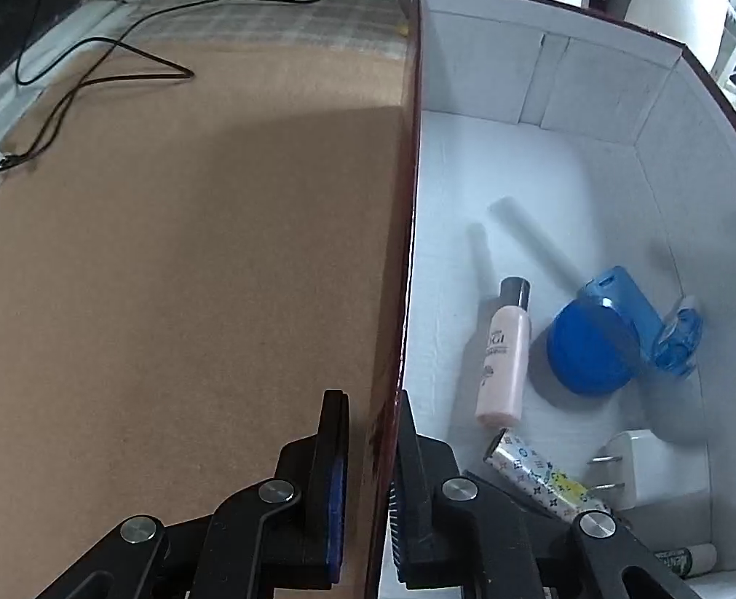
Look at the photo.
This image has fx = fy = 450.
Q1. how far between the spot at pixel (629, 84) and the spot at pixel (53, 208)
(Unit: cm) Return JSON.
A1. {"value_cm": 40.8}

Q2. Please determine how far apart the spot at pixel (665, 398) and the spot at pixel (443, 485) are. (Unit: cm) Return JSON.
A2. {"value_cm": 18.6}

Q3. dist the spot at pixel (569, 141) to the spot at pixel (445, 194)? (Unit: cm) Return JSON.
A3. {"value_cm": 12.1}

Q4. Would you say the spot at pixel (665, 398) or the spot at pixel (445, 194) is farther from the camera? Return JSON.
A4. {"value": "spot at pixel (445, 194)"}

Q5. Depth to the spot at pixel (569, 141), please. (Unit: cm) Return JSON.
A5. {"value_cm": 29.1}

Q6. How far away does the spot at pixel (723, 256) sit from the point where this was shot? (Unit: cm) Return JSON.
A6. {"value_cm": 18.8}

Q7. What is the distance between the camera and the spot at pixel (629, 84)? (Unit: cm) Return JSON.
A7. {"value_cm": 24.8}

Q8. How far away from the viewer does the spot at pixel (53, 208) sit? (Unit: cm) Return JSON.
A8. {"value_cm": 24.7}

